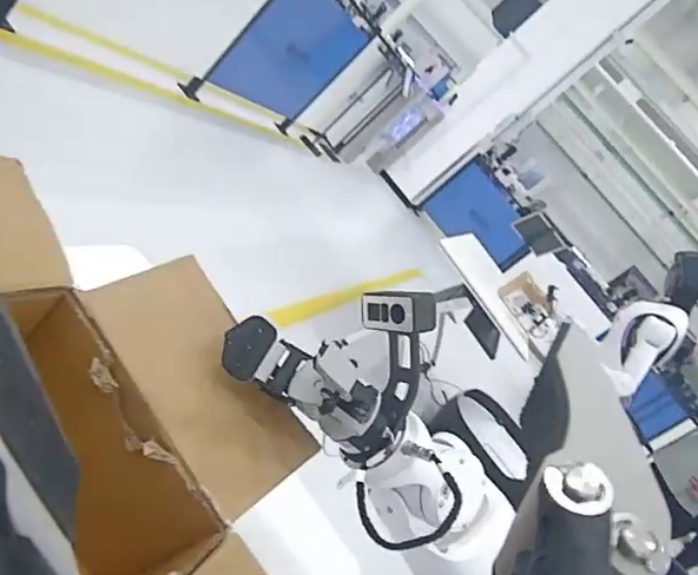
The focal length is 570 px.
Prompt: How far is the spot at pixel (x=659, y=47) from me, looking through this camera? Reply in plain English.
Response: The spot at pixel (x=659, y=47) sits 819.6 cm from the camera.

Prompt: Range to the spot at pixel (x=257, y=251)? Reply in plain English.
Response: The z-distance from the camera to the spot at pixel (x=257, y=251) is 292.6 cm.

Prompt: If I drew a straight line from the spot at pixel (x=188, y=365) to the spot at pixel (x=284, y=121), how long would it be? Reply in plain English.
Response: The distance separating the spot at pixel (x=188, y=365) and the spot at pixel (x=284, y=121) is roughly 452.8 cm.

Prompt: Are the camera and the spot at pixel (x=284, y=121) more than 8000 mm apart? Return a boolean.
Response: False

